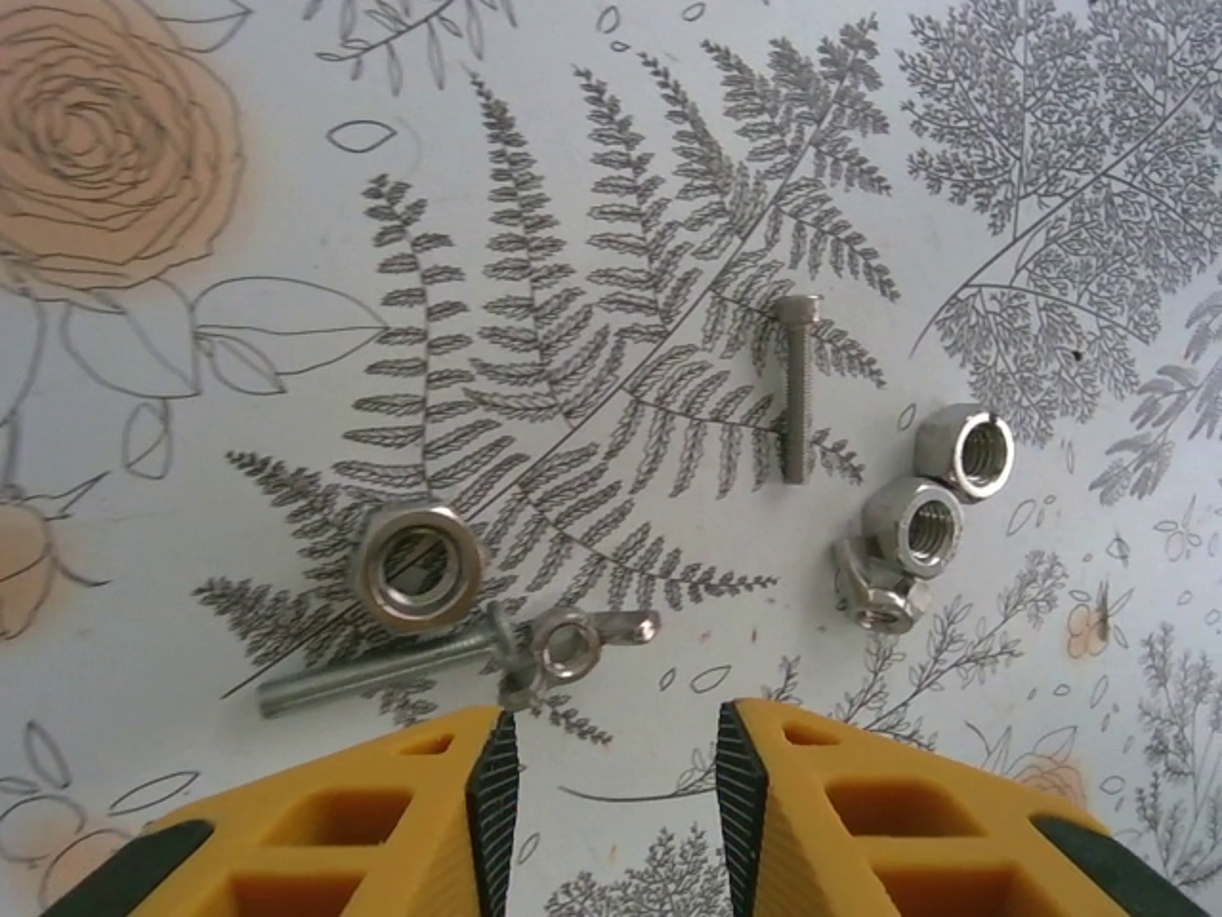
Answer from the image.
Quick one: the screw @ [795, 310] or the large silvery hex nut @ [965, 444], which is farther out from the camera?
large silvery hex nut
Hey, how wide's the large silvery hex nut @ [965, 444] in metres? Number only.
0.021
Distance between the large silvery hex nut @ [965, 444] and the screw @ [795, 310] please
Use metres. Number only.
0.055
